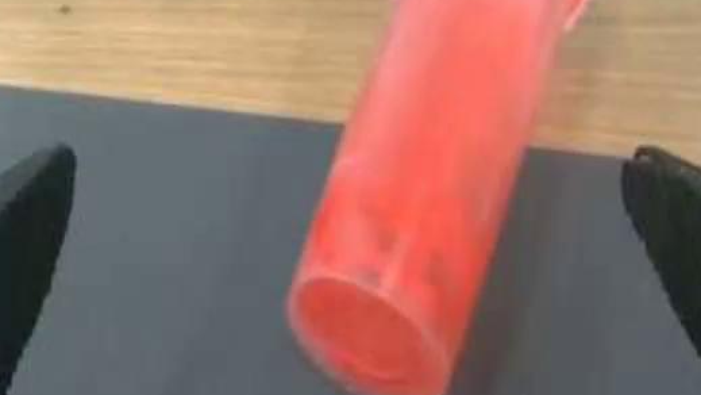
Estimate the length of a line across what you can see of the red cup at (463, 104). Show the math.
True span ≈ 6.1 cm
Opposite edges: (370, 77), (531, 125)
Span in pixels = √((531 − 370)² + (125 − 77)²) = 168 px
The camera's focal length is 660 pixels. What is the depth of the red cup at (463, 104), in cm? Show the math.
Depth = focal length × true span / span in pixels = 660 × 6.1 / 168 = 24.0 cm
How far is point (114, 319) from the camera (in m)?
0.269
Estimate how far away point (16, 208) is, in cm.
10.2
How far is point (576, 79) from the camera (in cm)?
32.1
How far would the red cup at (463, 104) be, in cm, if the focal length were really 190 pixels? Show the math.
Depth = focal length × true span / span in pixels = 190 × 6.1 / 168 = 6.9 cm
